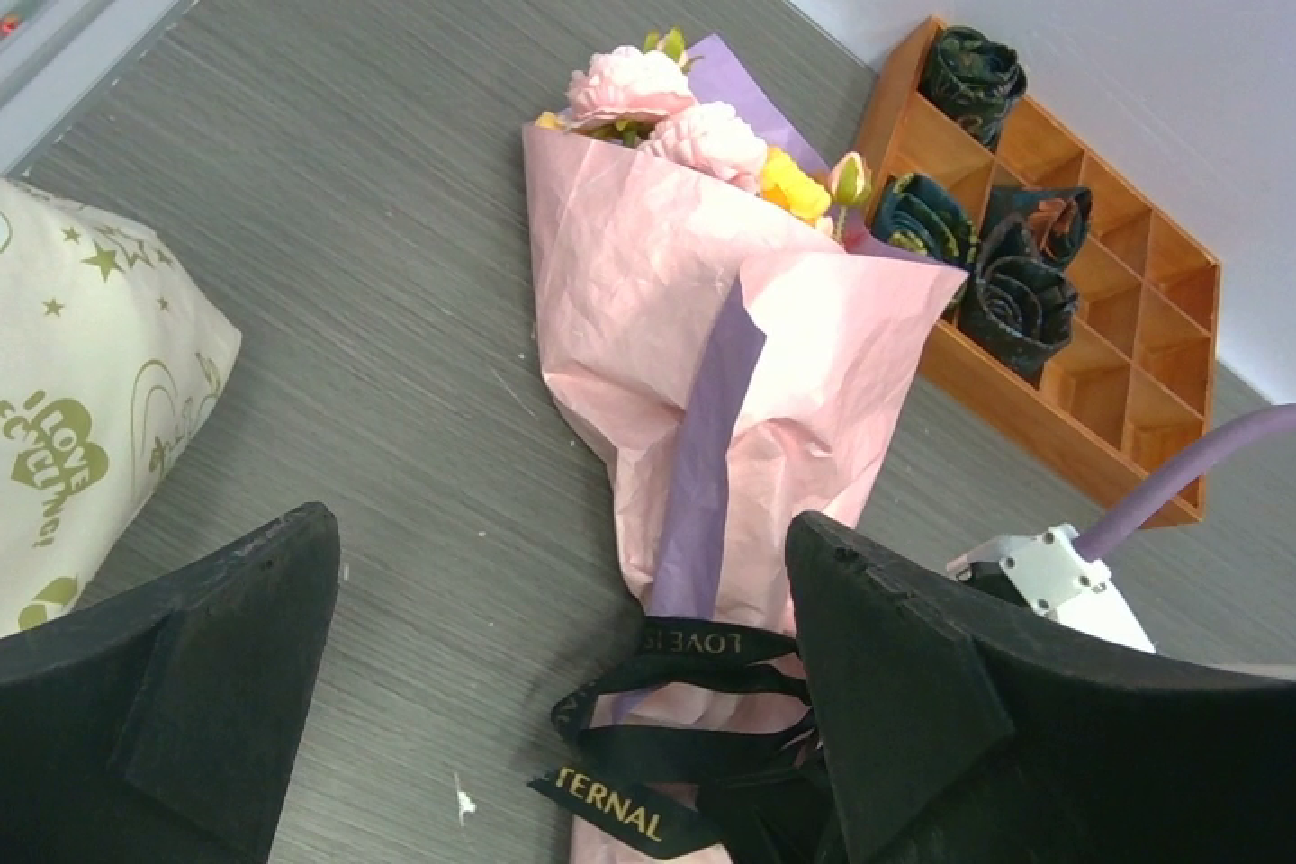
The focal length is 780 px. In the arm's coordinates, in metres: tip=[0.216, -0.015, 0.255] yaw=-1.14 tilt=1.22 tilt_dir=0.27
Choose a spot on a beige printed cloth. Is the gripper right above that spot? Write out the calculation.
Beige printed cloth: at (24, 346)
Where the gripper would land: (352, 623)
Error right in the image ≈ -0.130 m
Error up in the image ≈ 0.079 m
Image right, in the arm's axes = (cos(yaw), sin(yaw)) = (cos(-1.14), sin(-1.14)) = (0.418, -0.909)
Image up, in the arm's axes = (-sin(yaw), cos(yaw)) = (0.909, 0.418)
Move = error right * image right + error up * image up = -0.130 * (0.418, -0.909) + 0.079 * (0.909, 0.418) = (0.017, 0.151) m
Target = tip + move = (0.216, -0.015) + (0.017, 0.151) = (0.233, 0.136) m
Length of the move = sqrt(0.017^2 + 0.151^2) = 0.152 m
Lined up (within 0.02 m)? 0.152 >= 0.02, so no
